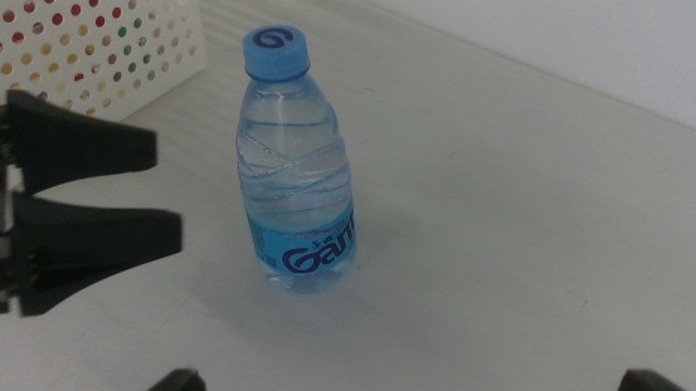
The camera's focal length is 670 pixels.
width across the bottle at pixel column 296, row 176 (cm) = 6
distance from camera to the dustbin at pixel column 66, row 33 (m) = 0.48
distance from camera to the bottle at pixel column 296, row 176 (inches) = 14
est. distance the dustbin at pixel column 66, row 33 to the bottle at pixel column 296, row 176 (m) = 0.24
